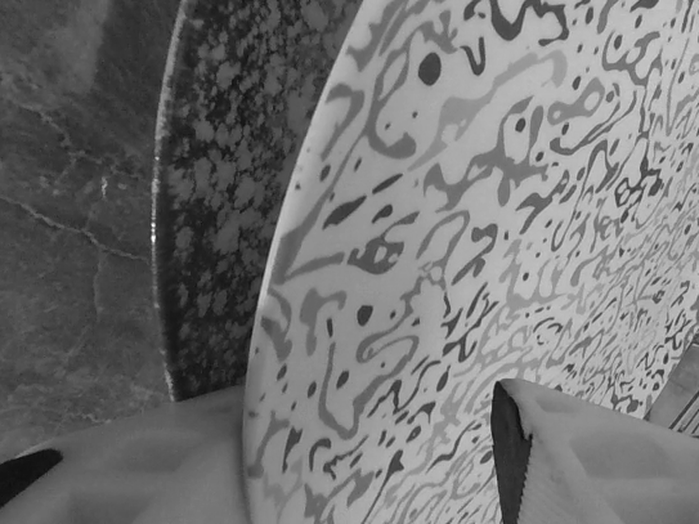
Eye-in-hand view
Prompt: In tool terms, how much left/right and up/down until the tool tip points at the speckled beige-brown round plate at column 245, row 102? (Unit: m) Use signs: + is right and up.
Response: [-0.020, 0.055]

